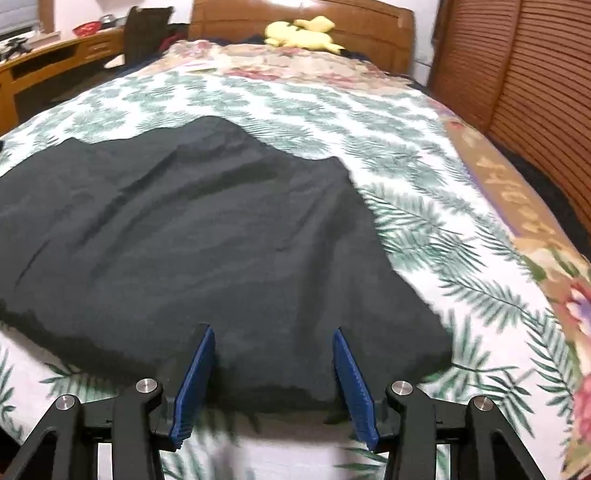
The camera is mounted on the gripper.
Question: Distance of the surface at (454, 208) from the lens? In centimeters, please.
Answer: 36.3 cm

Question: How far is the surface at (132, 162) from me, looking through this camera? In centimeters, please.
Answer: 26.5 cm

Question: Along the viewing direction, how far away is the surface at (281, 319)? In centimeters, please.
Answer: 14.9 cm

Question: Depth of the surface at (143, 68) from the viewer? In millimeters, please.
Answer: 1022 mm

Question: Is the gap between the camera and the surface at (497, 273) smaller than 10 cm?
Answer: nope

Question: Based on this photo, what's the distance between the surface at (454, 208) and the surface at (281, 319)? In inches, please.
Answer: 13.0 in

